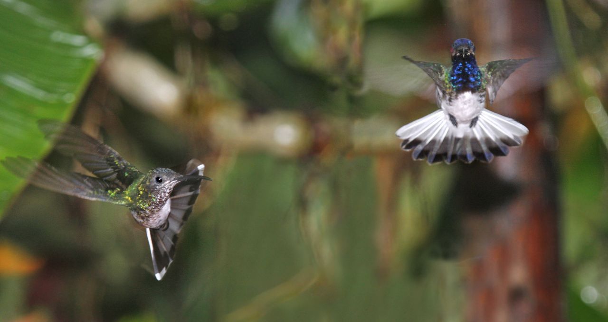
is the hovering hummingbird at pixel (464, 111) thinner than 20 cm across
Yes
